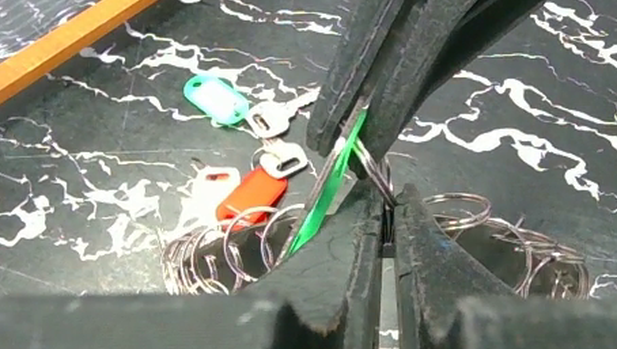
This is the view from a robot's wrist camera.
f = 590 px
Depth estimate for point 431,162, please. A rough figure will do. 34 centimetres
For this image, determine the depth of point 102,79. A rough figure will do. 39 centimetres
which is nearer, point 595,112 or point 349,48 Point 349,48
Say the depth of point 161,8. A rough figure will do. 42 centimetres
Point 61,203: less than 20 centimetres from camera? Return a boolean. False
